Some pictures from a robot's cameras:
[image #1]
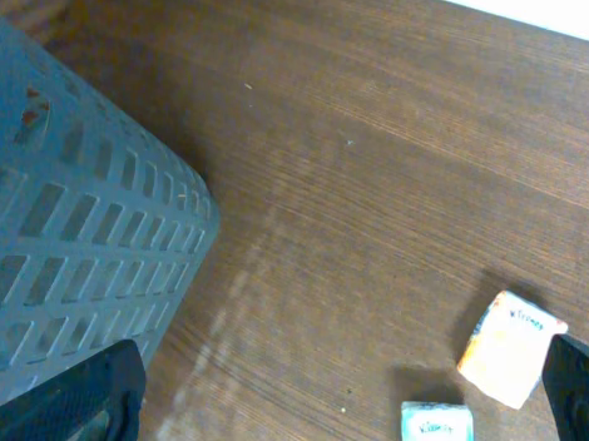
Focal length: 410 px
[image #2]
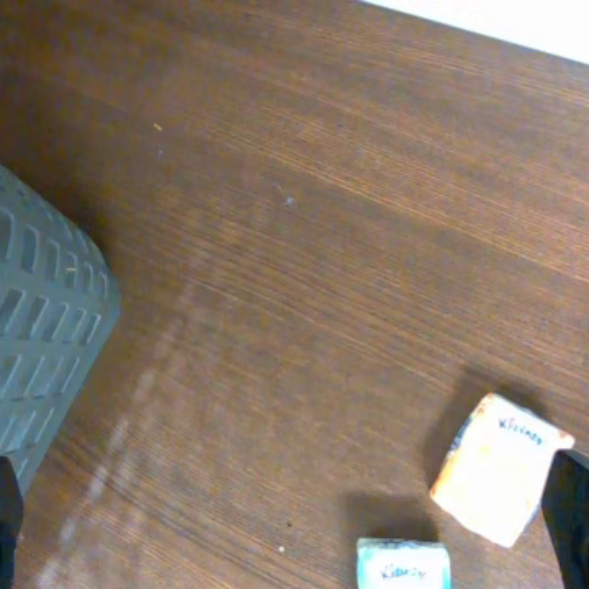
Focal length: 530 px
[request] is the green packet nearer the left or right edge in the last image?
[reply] right
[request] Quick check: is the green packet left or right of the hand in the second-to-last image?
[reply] right
